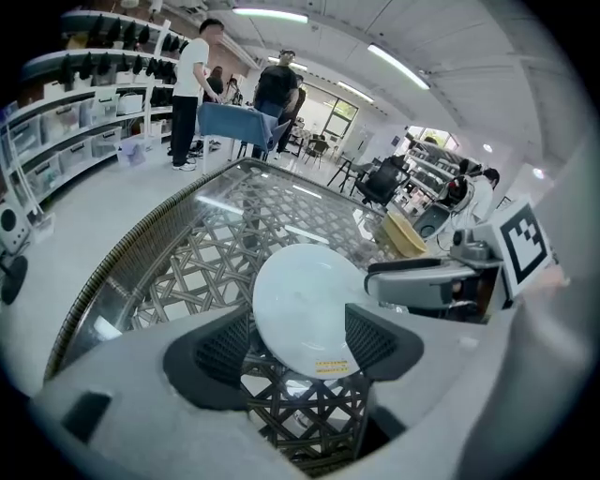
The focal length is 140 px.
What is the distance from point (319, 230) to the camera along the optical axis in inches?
11.33

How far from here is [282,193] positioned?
0.335 meters

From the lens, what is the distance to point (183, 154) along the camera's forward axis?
1.301 meters

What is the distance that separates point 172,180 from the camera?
117.3 cm

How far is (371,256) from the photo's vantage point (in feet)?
0.967

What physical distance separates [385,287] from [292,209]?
0.235m

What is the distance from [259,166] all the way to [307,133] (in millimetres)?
3591

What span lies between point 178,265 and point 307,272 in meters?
0.145

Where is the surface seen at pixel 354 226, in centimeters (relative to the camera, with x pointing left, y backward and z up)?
(-14.8, -36.3, 2.7)

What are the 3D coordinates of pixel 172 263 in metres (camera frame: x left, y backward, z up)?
(0.143, -0.126, -0.031)

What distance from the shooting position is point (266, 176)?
364 millimetres

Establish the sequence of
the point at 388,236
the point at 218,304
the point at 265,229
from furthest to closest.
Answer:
the point at 388,236
the point at 265,229
the point at 218,304

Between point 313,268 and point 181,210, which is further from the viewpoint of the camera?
point 181,210

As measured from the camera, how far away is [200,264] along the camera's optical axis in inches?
5.64

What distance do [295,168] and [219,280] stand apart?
9.879 ft

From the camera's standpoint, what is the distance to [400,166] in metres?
1.851

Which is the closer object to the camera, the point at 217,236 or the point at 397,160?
the point at 217,236
